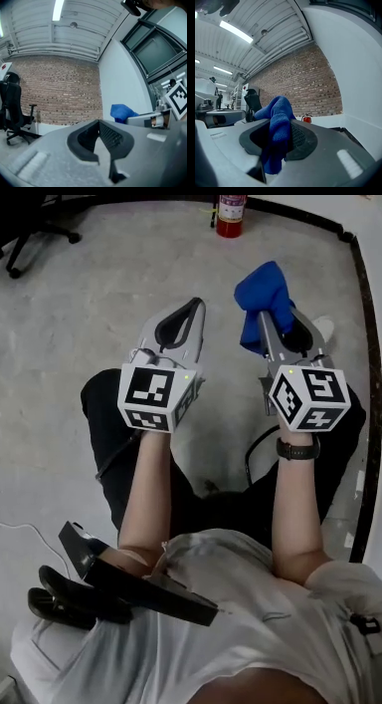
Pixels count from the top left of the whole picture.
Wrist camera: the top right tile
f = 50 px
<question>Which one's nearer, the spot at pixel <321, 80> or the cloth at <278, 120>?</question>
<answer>The cloth at <278, 120></answer>
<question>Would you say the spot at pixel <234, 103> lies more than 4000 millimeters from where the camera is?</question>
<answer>No</answer>
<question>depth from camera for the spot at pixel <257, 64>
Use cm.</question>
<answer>196.6 centimeters</answer>
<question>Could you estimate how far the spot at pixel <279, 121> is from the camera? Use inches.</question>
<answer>3.2 inches</answer>
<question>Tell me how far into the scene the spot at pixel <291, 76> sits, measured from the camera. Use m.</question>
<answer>1.495 meters</answer>
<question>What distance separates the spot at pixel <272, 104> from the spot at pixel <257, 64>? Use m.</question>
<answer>2.621 meters</answer>
